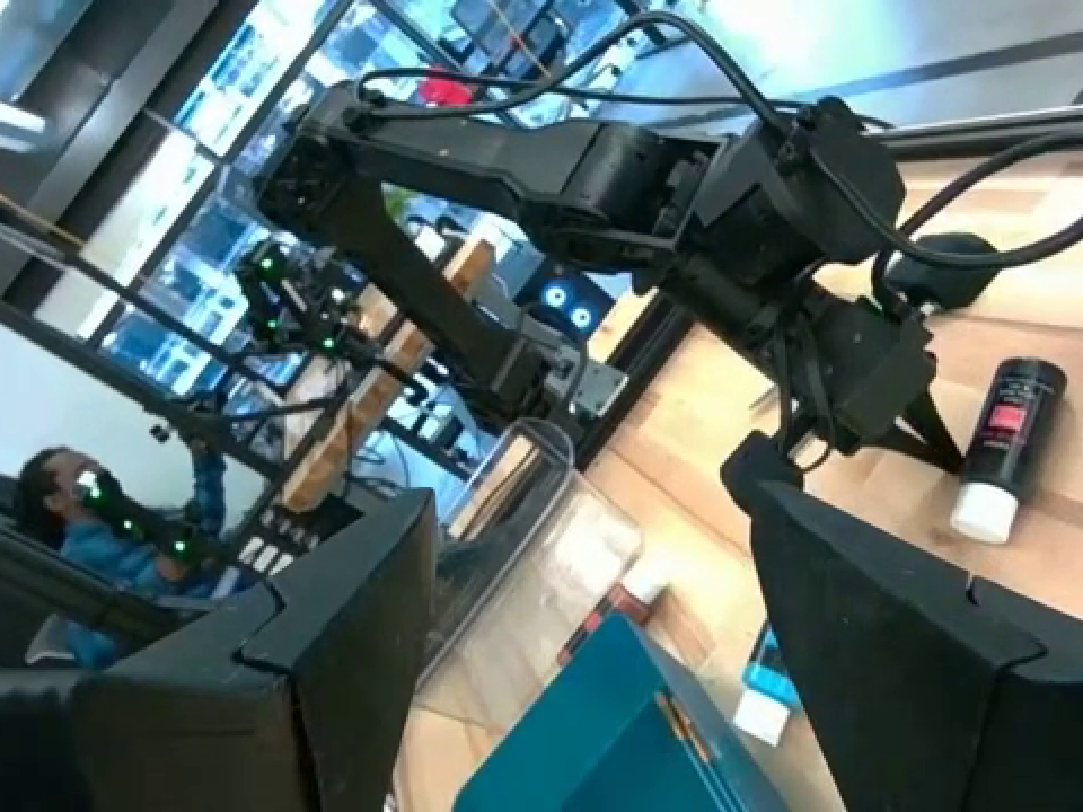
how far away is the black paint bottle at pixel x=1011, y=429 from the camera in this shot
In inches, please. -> 14.9 inches
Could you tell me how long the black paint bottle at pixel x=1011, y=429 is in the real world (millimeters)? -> 103 millimeters
